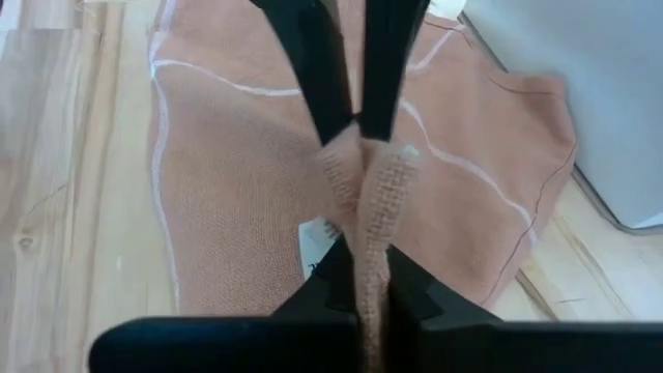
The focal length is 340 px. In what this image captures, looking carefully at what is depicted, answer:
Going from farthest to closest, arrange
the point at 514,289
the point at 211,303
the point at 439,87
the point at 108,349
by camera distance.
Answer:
the point at 439,87 → the point at 514,289 → the point at 211,303 → the point at 108,349

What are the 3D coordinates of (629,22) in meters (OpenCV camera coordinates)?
(0.200, -0.112, 0.223)

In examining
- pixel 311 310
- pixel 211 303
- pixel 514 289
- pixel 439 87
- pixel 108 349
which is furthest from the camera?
pixel 439 87

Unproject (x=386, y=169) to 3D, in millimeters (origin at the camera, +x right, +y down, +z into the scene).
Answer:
(14, -5, 86)

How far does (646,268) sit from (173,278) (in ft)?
1.020

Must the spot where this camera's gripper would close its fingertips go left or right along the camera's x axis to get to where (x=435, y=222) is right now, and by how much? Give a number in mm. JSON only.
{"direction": "right", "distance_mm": 57}

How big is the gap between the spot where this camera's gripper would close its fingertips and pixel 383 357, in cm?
3.9

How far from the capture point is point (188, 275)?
175 millimetres

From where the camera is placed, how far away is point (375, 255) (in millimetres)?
83

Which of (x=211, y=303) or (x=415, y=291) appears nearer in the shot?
(x=415, y=291)

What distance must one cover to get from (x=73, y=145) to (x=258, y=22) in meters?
0.168

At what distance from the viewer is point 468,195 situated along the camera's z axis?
0.236 metres

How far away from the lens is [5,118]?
205 millimetres

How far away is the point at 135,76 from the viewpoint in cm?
24.3

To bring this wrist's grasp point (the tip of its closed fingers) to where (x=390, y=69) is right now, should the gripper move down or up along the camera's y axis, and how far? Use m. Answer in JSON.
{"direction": "up", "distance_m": 0.049}

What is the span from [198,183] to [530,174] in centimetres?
24.6

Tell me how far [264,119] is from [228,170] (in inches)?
1.76

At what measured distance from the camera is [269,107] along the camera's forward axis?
0.236 metres

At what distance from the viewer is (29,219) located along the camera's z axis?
0.176 meters

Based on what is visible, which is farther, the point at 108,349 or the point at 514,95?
the point at 514,95

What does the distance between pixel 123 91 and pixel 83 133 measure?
1.66 inches

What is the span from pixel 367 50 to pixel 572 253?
0.229m

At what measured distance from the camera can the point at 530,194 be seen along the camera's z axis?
0.253 m

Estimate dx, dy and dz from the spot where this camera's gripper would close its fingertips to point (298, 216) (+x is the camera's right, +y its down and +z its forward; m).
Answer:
(-0.030, -0.002, 0.090)

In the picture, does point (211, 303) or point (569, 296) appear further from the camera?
point (569, 296)

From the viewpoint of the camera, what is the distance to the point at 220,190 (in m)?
0.204

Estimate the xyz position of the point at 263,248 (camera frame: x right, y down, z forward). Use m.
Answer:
(-0.038, 0.034, 0.189)
